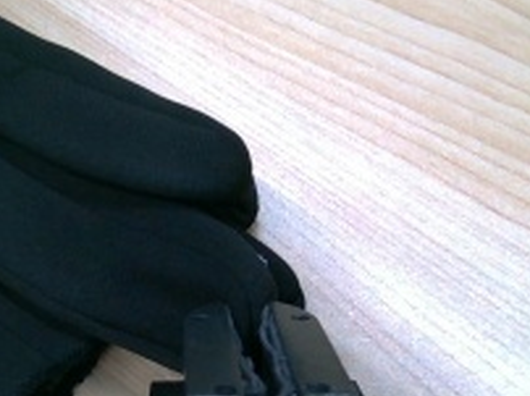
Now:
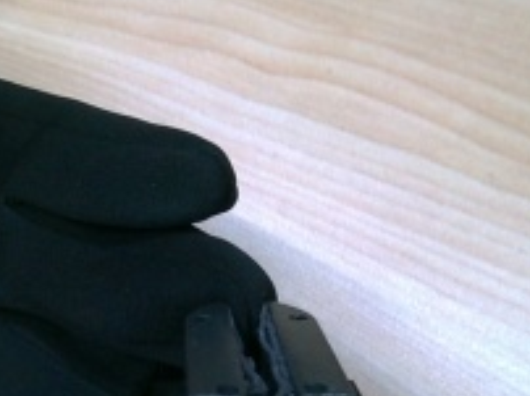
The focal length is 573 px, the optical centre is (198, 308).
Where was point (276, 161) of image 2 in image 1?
[291, 34]
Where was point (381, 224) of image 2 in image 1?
[419, 119]
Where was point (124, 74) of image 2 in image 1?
out of view
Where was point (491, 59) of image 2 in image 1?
out of view
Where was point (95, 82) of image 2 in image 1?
out of view
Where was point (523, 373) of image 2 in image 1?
out of view
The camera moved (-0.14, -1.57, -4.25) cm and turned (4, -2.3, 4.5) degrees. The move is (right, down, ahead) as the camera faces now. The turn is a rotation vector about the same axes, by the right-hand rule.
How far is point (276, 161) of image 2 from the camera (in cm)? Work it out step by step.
In image 1: (291, 34)
Lens distortion: small
Without the rotation = (291, 34) rotated by (-4, 2.3, -4.5) degrees = (292, 73)
Parallax in y = 73 − 161 = -88 px
Pixels from centre = 73 − 308 = -235 px
Depth = (focal length × move down − pixels from centre × move ahead) / parallax = (573 × (-1.57) − (-235) × (-4.25)) / (-88) = (-899.61 − 998.75) / (-88) = -1898.36 / (-88) = 21.6 cm
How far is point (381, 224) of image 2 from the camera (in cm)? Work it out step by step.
In image 1: (419, 119)
Lens distortion: small
Without the rotation = (419, 119) rotated by (-4, 2.3, -4.5) degrees = (427, 142)
Parallax in y = 142 − 224 = -82 px
Pixels from centre = 142 − 308 = -166 px
Depth = (focal length × move down − pixels from centre × move ahead) / parallax = (573 × (-1.57) − (-166) × (-4.25)) / (-82) = (-899.61 − 705.5) / (-82) = -1605.11 / (-82) = 19.6 cm
